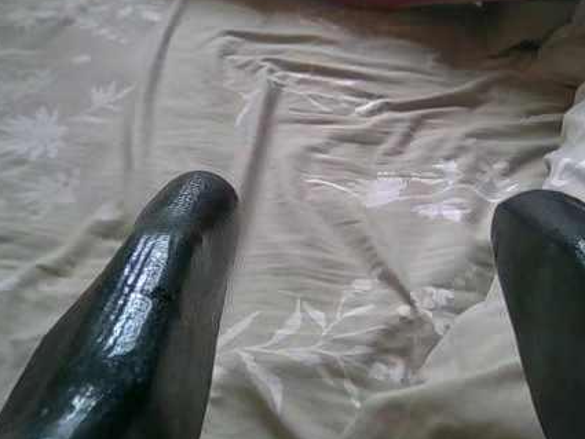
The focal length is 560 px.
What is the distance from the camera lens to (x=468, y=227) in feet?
1.776

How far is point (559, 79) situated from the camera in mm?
740

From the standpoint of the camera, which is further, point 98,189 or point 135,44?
point 135,44

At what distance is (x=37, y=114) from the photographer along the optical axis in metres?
0.663

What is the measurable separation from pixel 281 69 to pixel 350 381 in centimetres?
46.9

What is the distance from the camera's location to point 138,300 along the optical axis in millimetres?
65

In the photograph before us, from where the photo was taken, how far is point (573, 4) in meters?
0.728

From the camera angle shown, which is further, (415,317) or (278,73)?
(278,73)

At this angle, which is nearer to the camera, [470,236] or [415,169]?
[470,236]

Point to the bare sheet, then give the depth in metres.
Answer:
(336, 112), 0.690 metres

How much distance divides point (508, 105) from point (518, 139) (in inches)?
2.91

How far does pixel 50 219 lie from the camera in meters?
0.540

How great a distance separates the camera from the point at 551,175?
1.686 feet

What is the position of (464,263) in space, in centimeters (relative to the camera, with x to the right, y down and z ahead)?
(15.7, 4.0, 50.3)

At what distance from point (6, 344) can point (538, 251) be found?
17.50 inches

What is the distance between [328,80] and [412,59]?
0.448 ft

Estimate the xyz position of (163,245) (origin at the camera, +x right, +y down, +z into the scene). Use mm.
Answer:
(-17, 3, 73)

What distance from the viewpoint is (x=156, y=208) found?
0.285 ft
